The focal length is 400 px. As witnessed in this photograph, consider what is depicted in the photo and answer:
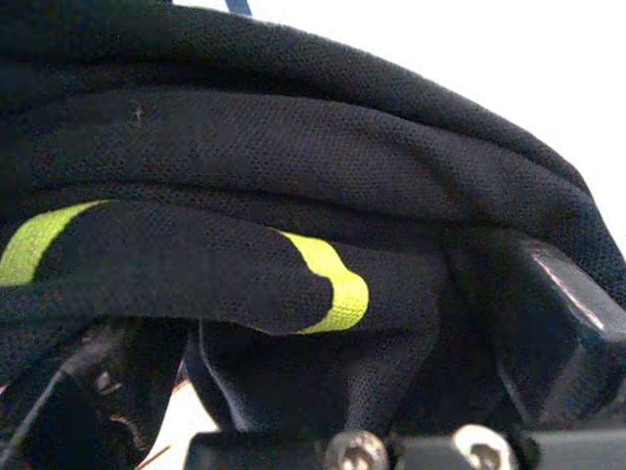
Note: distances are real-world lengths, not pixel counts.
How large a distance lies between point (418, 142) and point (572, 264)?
0.114 feet

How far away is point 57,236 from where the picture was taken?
0.058 metres

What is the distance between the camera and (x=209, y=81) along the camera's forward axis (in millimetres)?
68

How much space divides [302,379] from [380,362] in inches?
0.73

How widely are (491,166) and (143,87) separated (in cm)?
6.4

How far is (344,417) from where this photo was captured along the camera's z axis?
8.1 centimetres

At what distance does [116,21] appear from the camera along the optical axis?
6.3 cm

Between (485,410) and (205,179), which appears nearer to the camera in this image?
(205,179)

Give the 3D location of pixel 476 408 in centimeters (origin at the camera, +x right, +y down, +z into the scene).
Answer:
(3.7, 4.0, 8.9)

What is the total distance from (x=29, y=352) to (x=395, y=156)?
6.2cm

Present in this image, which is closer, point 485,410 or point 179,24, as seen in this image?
point 179,24

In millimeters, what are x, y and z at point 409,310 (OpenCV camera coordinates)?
(18, 15, 76)

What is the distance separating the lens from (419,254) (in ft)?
0.272

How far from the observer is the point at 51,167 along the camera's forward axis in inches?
2.45

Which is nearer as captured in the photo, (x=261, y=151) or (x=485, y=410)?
(x=261, y=151)

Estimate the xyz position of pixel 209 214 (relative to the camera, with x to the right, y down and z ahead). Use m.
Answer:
(-0.016, -0.002, 0.060)

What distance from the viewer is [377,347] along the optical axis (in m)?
0.080

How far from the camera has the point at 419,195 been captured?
7.1 centimetres

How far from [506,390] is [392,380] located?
25 millimetres

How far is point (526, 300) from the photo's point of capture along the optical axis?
0.070m

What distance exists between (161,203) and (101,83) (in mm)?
26
